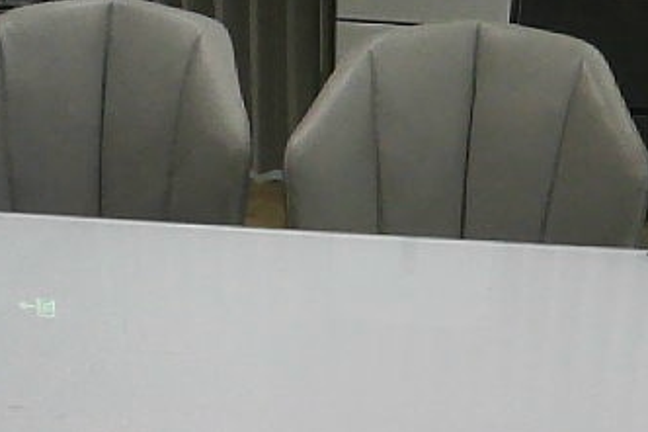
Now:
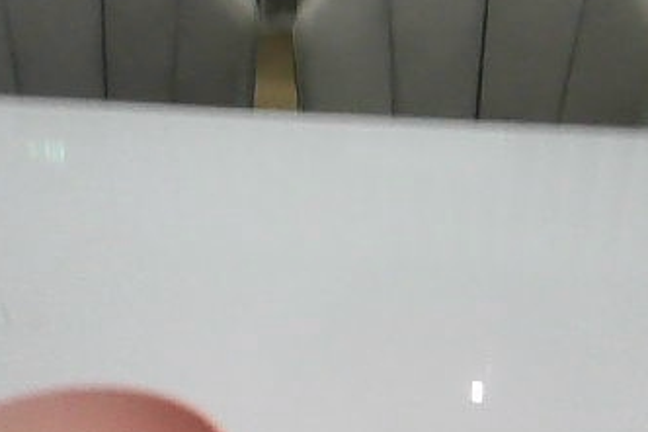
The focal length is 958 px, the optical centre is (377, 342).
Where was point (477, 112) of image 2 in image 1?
[461, 236]
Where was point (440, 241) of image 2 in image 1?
[425, 337]
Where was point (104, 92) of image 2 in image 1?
[98, 215]
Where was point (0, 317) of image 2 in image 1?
out of view
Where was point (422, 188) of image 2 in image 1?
[408, 291]
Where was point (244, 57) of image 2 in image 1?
[236, 183]
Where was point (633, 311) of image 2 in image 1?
[620, 403]
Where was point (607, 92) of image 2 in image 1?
[587, 220]
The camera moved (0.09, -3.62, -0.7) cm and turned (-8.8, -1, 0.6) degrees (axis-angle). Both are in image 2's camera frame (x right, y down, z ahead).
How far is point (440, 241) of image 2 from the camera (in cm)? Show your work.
Match in image 1: (425, 337)
Lens distortion: small
With the camera's turn undone = (425, 337) rotated by (8.8, 1, -0.6) degrees = (442, 188)
Shift in y = 188 - 241 = -53 px
Pixels from centre = 188 - 342 = -154 px
Depth = (focal length * move down - pixels from centre * move ahead) / shift = (958 * (-3.62) - (-154) * (-0.7)) / (-53) = (-3467.96 - 107.8) / (-53) = -3575.76 / (-53) = 67.5 cm
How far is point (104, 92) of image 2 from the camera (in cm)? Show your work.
Match in image 1: (98, 215)
Lens distortion: small
With the camera's turn undone = (98, 215) rotated by (8.8, 1, -0.6) degrees = (105, 65)
Shift in y = 65 - 92 = -27 px
Pixels from centre = 65 - 342 = -277 px
Depth = (focal length * move down - pixels from centre * move ahead) / shift = (958 * (-3.62) - (-277) * (-0.7)) / (-27) = (-3467.96 - 193.9) / (-27) = -3661.86 / (-27) = 135.6 cm
